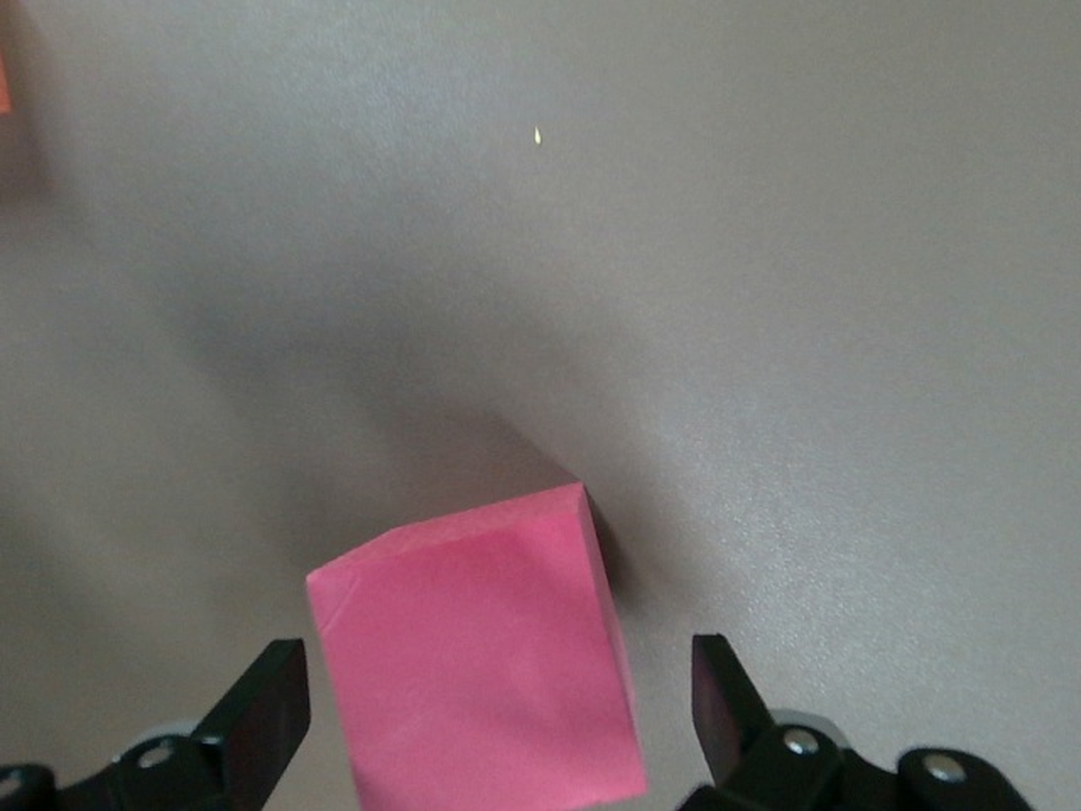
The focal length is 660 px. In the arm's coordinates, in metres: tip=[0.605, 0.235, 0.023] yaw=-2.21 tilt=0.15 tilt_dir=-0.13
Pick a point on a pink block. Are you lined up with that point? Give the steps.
Pink block: at (475, 651)
Going straight down, the gripper lands at: (501, 646)
Offset right in the picture ~ 0.000 m
Offset up in the picture ~ 0.010 m
Picture right, in the arm's axes = (cos(yaw), sin(yaw)) = (cos(-2.21), sin(-2.21)) = (-0.597, -0.803)
Picture up, in the arm's axes = (-sin(yaw), cos(yaw)) = (0.803, -0.597)
Move = offset right * picture right + offset up * picture up = 0.000 * (-0.597, -0.803) + 0.010 * (0.803, -0.597) = (0.008, -0.006) m
Goal = tip + move = (0.605, 0.235) + (0.008, -0.006) = (0.613, 0.229) m
Distance to move = sqrt(0.008**2 + (-0.006)**2) = 0.010 m
Lined up (within 0.02 m)? 0.010 < 0.02, so yes
